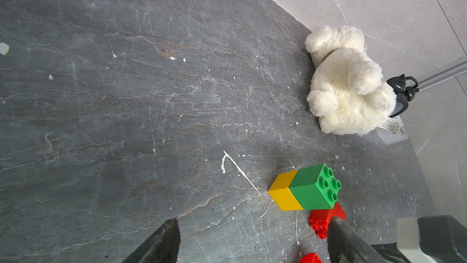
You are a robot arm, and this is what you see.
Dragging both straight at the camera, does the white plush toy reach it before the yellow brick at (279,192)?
no
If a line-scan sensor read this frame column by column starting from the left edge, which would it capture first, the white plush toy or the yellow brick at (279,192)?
the yellow brick
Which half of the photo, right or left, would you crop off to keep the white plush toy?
left
